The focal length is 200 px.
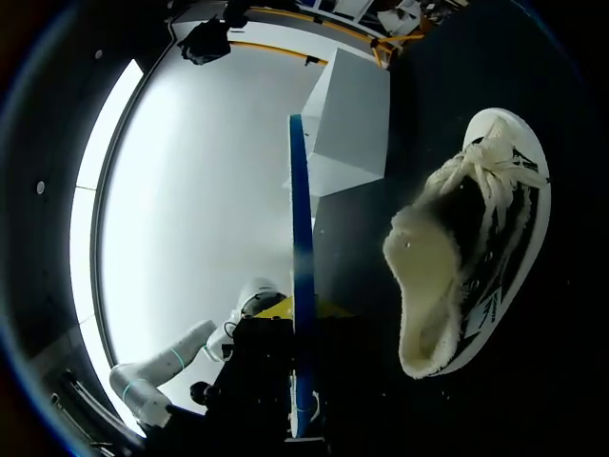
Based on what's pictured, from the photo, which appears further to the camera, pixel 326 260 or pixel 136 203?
pixel 136 203

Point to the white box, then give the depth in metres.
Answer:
(352, 114), 0.324 metres

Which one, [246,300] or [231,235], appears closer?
[246,300]

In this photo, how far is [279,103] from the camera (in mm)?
1508

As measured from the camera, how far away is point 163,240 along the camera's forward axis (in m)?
1.36

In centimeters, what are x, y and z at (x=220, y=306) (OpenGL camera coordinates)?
(-70.1, -67.3, -147.7)

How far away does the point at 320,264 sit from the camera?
57.7 cm

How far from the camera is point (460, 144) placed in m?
0.18

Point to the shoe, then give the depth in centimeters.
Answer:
[466, 248], 8.1 centimeters

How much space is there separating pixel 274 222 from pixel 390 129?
1295 mm

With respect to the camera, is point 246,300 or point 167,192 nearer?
point 246,300

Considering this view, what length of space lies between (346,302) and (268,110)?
163.3 cm

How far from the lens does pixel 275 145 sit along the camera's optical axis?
1528mm

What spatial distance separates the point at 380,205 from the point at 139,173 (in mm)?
1888

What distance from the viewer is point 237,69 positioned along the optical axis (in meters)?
1.40

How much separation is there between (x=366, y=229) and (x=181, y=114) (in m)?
1.83

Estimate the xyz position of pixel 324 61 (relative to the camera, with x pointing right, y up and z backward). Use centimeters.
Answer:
(13.3, 110.7, -102.1)

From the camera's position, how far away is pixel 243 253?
151.4 centimetres

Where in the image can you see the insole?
[300,287]

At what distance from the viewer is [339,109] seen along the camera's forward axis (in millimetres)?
317
